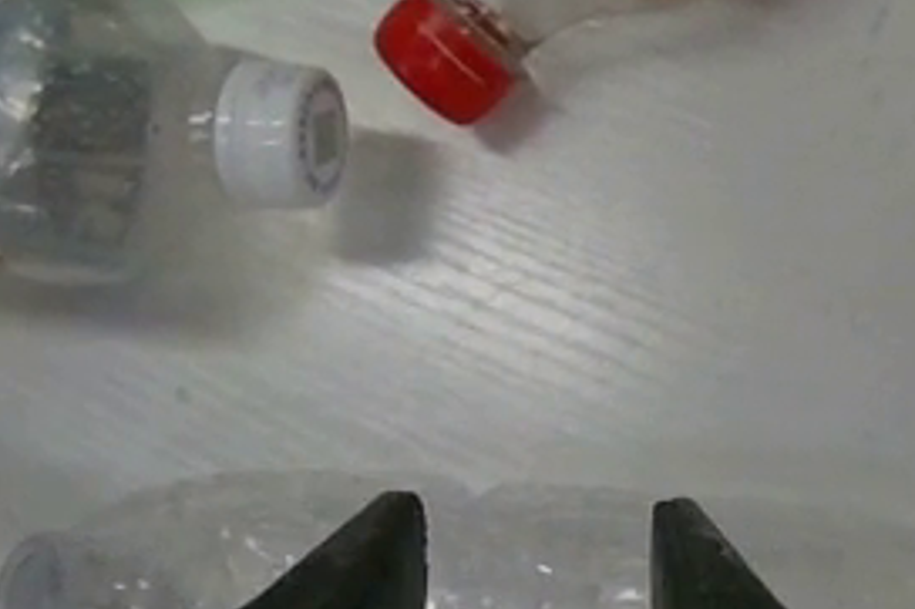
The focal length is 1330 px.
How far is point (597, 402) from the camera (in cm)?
28.9
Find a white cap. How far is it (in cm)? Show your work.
Location: (280, 139)
Endpoints: (280, 65), (280, 206)
Span in pixels = 206 - 65 = 141 px
Actual span ≈ 2.8 cm
Distance = focal length × actual span / span in pixels = 1330 × 2.8 / 141 = 26.4 cm
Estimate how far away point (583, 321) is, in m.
0.291
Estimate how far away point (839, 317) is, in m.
0.280
